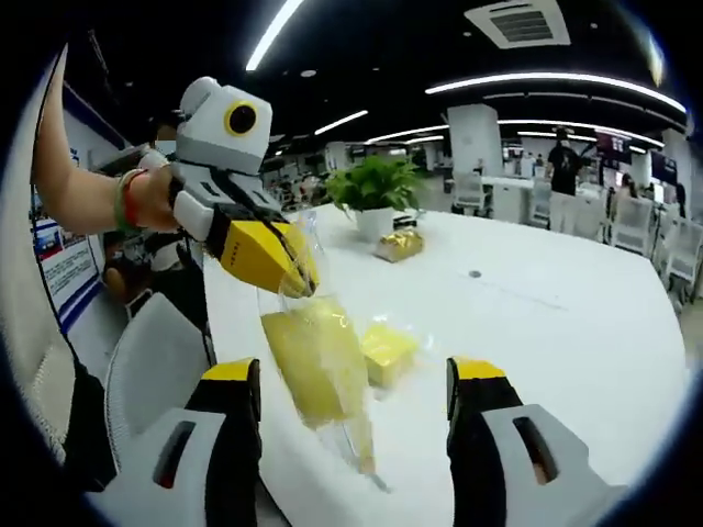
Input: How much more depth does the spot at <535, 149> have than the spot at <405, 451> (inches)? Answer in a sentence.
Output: Relative to the camera, the spot at <535, 149> is deeper than the spot at <405, 451> by 138.9 inches.
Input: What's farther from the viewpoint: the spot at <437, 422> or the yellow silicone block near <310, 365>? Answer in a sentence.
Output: Of the spot at <437, 422> and the yellow silicone block near <310, 365>, the one sitting further away is the spot at <437, 422>.
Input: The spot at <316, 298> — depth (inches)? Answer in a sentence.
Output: The distance between the lens and the spot at <316, 298> is 4.3 inches.
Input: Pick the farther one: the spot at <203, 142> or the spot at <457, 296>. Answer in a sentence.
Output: Measured from the camera, the farther of the spot at <203, 142> and the spot at <457, 296> is the spot at <457, 296>.
